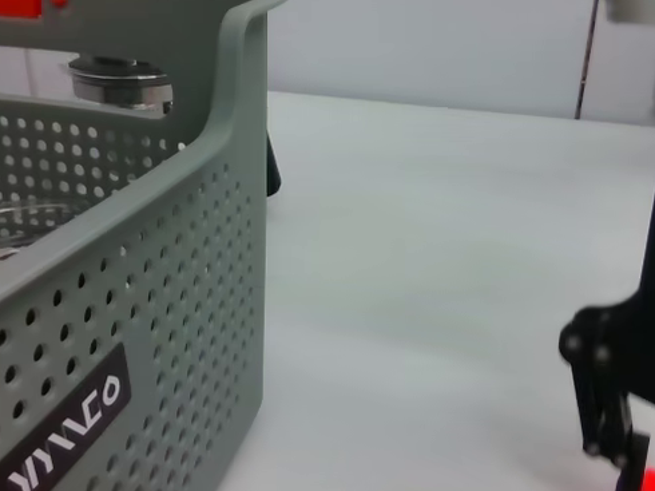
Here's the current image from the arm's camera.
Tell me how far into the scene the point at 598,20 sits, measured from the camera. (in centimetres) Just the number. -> 76.6
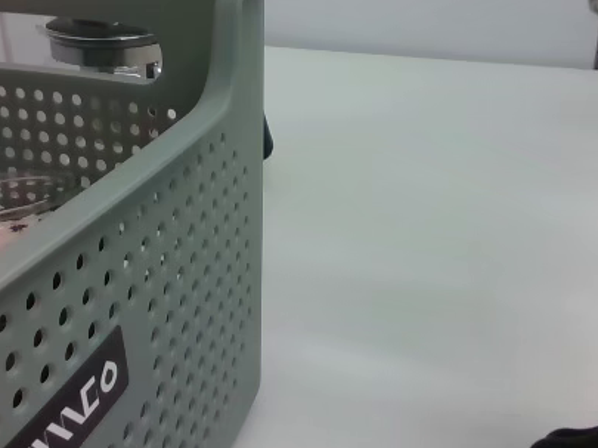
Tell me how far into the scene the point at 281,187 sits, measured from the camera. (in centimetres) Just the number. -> 59.2
